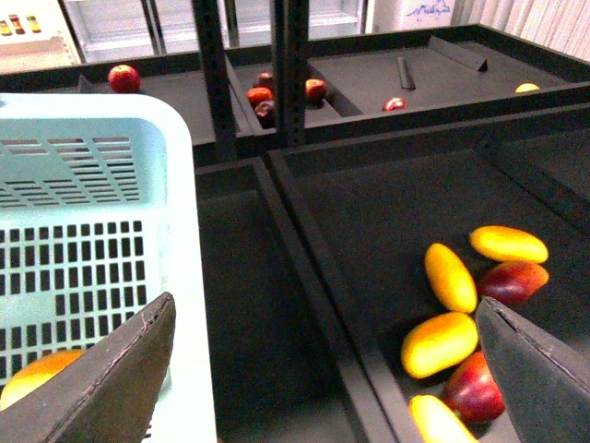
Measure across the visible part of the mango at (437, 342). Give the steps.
Real span ≈ 6.3 cm
Edges: (428, 319), (448, 367)
Span in the image = √((448 - 428)² + (367 - 319)²) = 52 px
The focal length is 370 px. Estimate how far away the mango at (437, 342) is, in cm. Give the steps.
Distance = focal length × real span / span in the image = 370 × 6.3 / 52 = 44.8 cm
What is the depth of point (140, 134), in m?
0.272
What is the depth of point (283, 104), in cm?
77.9
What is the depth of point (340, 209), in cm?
74.6
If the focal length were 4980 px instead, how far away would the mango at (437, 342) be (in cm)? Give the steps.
Distance = focal length × real span / span in the image = 4980 × 6.3 / 52 = 603.3 cm
